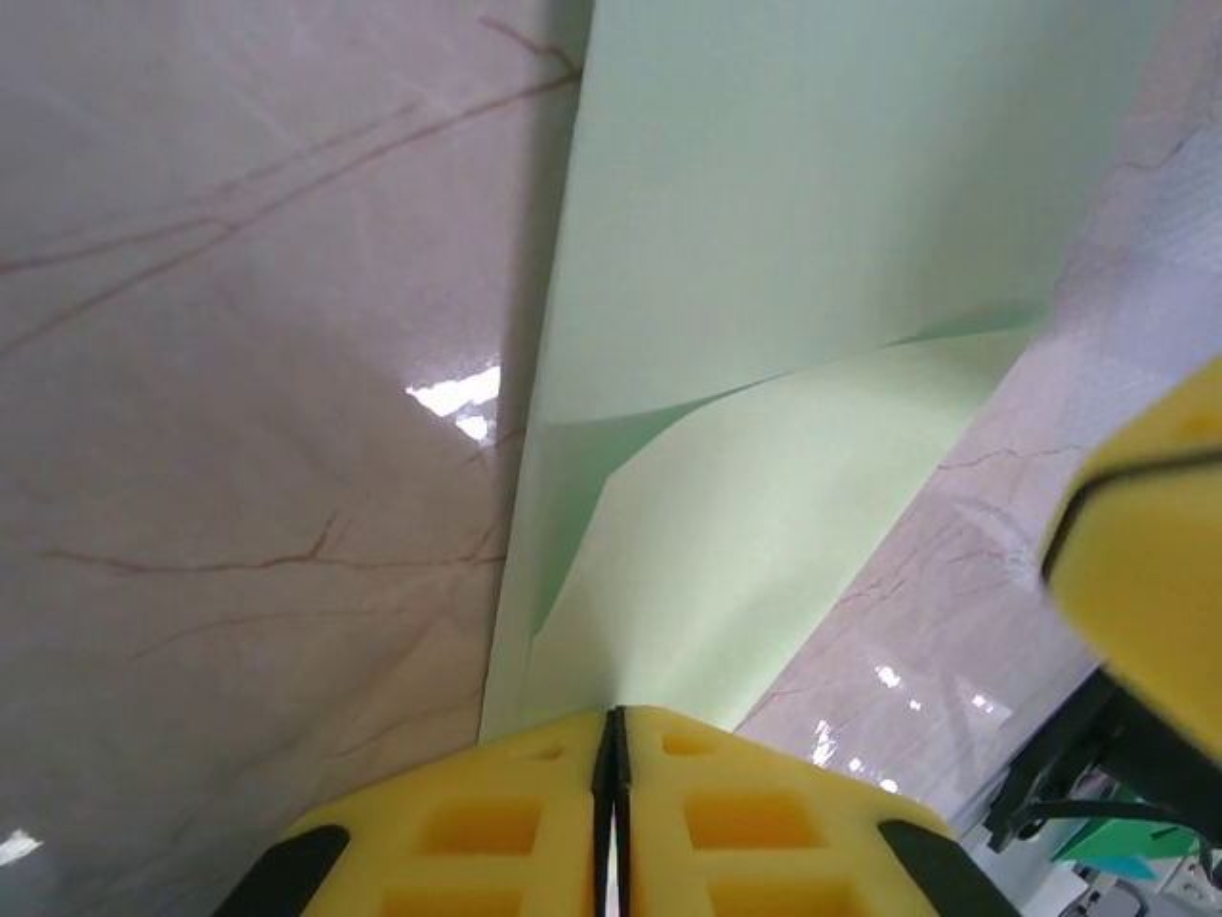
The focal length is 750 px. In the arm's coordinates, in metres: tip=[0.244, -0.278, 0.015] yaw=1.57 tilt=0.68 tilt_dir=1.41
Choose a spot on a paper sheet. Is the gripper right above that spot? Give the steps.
Paper sheet: at (821, 182)
Where the gripper would land: (599, 737)
Error right in the image ~ 0.026 m
Error up in the image ~ 0.064 m
Image right, in the arm's axes = (cos(yaw), sin(yaw)) = (cos(1.57), sin(1.57)) = (0.001, 1.000)
Image up, in the arm's axes = (-sin(yaw), cos(yaw)) = (-1.000, 0.001)
Move = error right * image right + error up * image up = 0.026 * (0.001, 1.000) + 0.064 * (-1.000, 0.001) = (-0.064, 0.026) m
Goal = tip + move = (0.244, -0.278) + (-0.064, 0.026) = (0.180, -0.252) m
Length of the move = sqrt((-0.064)**2 + 0.026**2) = 0.069 m
Lined up (within 0.02 m)? 0.069 >= 0.02, so no
